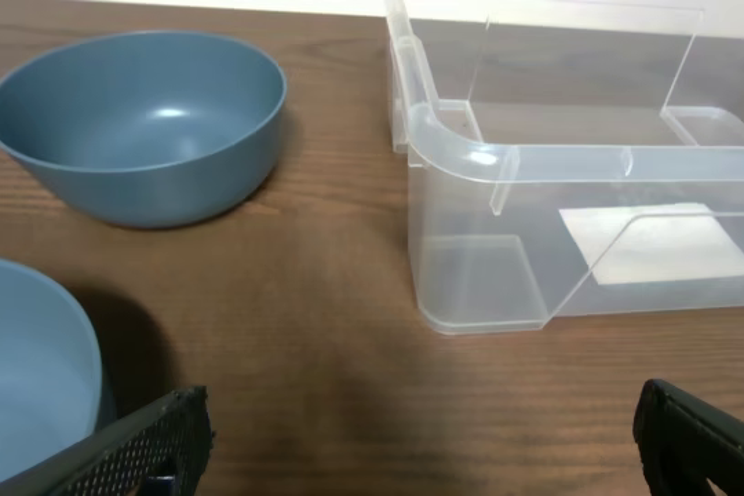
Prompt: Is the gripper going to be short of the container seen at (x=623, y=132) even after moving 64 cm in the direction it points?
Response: No.

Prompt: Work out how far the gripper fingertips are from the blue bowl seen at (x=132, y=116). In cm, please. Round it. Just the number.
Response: 35

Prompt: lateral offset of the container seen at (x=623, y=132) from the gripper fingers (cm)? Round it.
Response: 19 to the right

